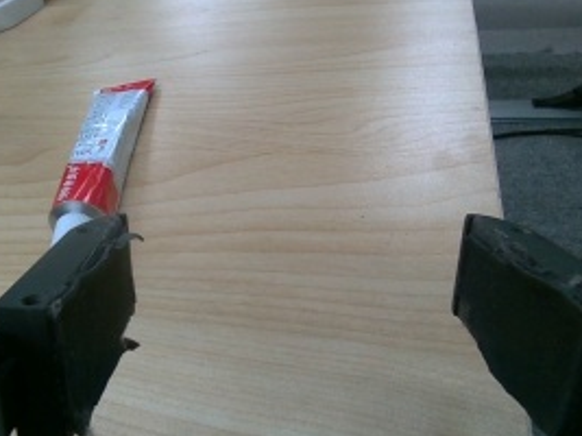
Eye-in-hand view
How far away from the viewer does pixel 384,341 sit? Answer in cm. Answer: 13.4 cm
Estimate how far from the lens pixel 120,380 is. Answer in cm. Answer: 13.3 cm
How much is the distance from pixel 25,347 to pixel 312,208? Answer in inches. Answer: 4.8 in
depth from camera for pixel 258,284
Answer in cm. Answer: 15.2 cm
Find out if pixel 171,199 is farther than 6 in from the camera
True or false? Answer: True
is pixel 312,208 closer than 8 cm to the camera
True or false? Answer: False
